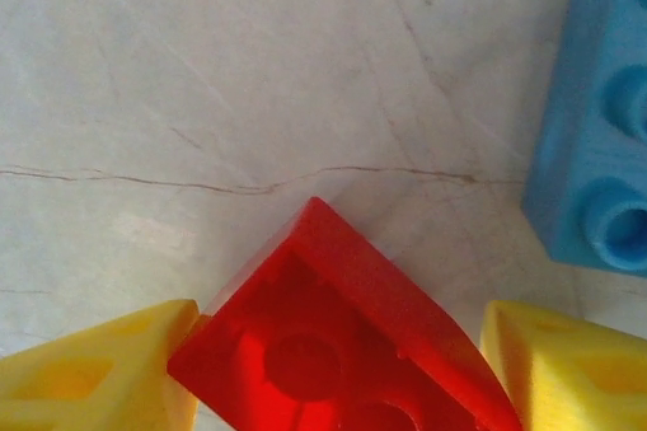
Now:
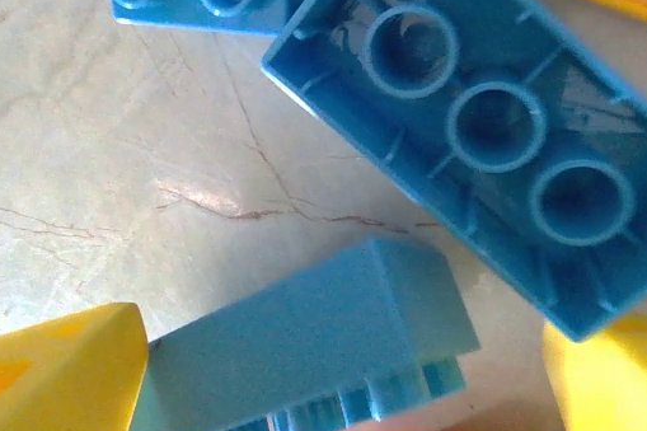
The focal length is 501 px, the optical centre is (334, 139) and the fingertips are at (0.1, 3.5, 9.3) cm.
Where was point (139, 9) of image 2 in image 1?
[629, 270]
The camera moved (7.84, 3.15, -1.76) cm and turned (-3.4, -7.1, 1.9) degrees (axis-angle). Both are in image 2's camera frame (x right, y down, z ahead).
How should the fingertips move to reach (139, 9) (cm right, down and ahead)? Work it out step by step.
Match in image 1: (629, 270)
Lens distortion: small
Without the rotation = (629, 270) rotated by (3.4, 7.1, -1.9) degrees = (719, 237)
Shift in x = 719 − 139 = 580 px
Pixels from centre = 719 − 334 = 385 px
Depth = (focal length × move right − pixels from centre × move ahead) ÷ shift = (501 × 7.84 − 385 × (-1.76)) ÷ 580 = (3927.84 − (-677.6)) ÷ 580 = 4605.44 ÷ 580 = 7.9 cm
Right of the camera = (x − centre x) × depth ÷ focal length = (139 − 334) × 7.9 ÷ 501 = -3.1 cm
Down from the camera = (y − centre y) × depth ÷ focal length = (9 − 139) × 7.9 ÷ 501 = -2.0 cm
From the fingertips = (right, down, depth) − fingertips = (-3.1, -2.0, 7.9) − (0.1, 3.5, 9.3) = (-3.2, -5.5, -1.4) cm
Is that point where the fingertips would close? no
